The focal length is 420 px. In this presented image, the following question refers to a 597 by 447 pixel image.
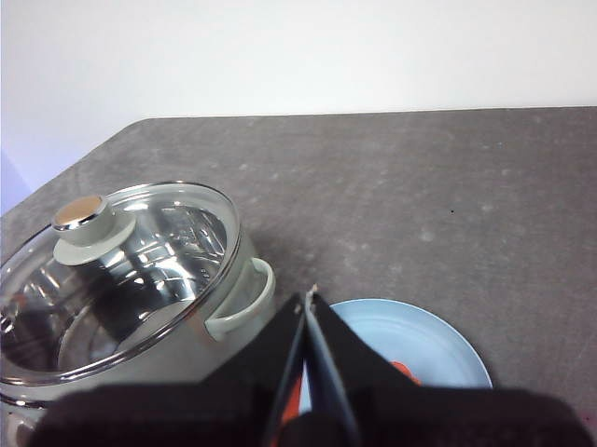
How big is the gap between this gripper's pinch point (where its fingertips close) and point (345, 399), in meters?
0.060

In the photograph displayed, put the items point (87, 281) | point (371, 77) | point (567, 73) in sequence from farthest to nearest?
point (371, 77) > point (567, 73) > point (87, 281)

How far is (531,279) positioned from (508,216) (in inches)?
3.98

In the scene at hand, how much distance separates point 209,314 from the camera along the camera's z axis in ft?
1.043

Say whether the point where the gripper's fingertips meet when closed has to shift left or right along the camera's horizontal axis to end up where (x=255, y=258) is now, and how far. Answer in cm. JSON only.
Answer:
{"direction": "left", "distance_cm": 4.3}

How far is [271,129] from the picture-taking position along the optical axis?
83.6 cm

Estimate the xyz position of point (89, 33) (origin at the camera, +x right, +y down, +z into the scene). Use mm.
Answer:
(-479, -417, 932)

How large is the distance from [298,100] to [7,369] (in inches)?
26.73

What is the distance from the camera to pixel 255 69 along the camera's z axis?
2.758 ft

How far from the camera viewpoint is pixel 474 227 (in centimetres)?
50.1

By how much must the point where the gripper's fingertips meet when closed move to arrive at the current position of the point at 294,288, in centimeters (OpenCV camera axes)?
(-1.4, 5.1, 35.4)

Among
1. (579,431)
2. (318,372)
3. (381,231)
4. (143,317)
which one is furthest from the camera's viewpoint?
(381,231)

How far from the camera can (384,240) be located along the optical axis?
0.518m

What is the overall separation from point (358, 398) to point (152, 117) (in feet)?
3.520

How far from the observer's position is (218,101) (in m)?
0.927

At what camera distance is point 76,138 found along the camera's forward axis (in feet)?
3.878

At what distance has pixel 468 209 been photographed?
0.527m

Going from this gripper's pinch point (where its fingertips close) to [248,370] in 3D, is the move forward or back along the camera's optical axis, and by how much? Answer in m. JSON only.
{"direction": "back", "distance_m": 0.051}

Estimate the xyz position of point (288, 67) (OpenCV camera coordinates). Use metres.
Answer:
(-0.033, -0.298, 0.810)

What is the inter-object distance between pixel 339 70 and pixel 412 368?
1.881 feet

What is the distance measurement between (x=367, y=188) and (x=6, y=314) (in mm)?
445

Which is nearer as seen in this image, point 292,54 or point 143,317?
point 143,317

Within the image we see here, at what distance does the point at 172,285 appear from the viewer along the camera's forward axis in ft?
1.560

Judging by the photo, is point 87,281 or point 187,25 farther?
point 187,25

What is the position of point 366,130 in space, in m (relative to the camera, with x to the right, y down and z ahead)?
(0.107, -0.163, 0.748)

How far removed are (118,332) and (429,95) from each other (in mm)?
613

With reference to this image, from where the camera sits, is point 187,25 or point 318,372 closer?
point 318,372
